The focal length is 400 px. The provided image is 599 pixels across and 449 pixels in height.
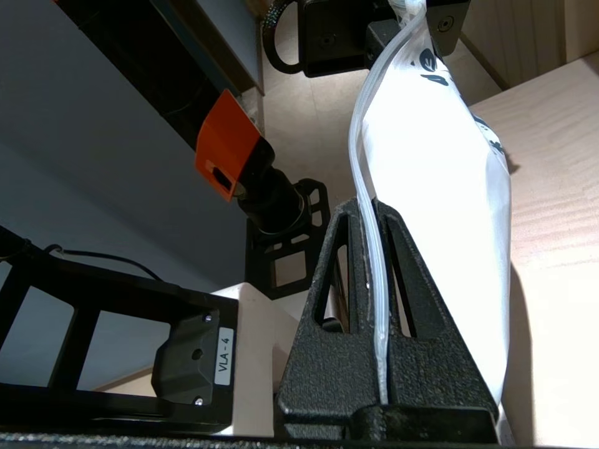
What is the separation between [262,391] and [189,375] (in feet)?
0.194

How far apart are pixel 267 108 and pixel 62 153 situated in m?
1.642

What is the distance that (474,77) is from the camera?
164.3 centimetres

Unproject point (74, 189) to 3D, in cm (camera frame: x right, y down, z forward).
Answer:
(-47.7, -7.6, 89.2)

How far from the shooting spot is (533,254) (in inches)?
13.69

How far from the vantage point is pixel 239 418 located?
0.874 ft

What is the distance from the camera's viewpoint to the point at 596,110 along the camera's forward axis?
393mm

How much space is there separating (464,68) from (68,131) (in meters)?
1.533

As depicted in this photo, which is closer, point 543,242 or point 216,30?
point 543,242

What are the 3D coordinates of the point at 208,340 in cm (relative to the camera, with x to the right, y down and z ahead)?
(-6.3, 8.0, 28.7)

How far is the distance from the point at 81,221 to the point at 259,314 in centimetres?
75.7

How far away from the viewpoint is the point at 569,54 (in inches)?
17.27

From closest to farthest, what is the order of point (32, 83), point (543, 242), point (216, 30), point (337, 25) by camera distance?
point (337, 25)
point (543, 242)
point (32, 83)
point (216, 30)

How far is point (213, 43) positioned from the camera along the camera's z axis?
2.237m

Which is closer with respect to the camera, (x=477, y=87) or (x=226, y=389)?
(x=226, y=389)

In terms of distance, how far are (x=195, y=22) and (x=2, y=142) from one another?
1640 mm

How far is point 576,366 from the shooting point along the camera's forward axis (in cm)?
28.6

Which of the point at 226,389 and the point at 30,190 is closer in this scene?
the point at 226,389

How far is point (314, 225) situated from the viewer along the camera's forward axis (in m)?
0.658

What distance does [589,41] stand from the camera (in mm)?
425

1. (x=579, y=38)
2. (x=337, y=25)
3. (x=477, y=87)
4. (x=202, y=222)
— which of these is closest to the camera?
(x=337, y=25)

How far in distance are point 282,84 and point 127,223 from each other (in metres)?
1.725

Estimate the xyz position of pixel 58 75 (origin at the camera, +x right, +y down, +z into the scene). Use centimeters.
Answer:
(-50.2, -31.2, 87.8)
